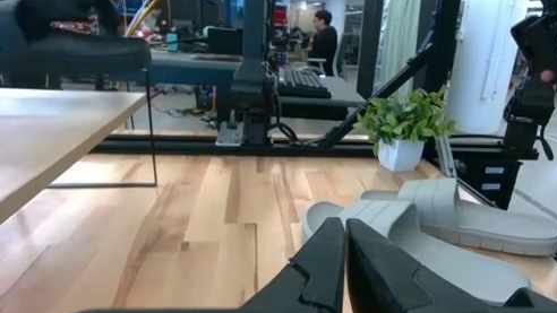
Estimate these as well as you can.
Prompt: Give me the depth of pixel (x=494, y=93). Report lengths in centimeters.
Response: Estimated at 322.1 centimeters.

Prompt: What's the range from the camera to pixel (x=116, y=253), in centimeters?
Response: Depth: 42.3 centimeters.

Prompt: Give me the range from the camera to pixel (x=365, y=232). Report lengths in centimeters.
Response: Approximately 9.3 centimeters.

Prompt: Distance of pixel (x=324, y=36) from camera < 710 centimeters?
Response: yep

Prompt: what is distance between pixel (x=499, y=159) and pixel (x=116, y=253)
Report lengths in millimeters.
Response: About 862 millimeters.

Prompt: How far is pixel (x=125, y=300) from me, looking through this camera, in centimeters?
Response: 35.4 centimeters or so.

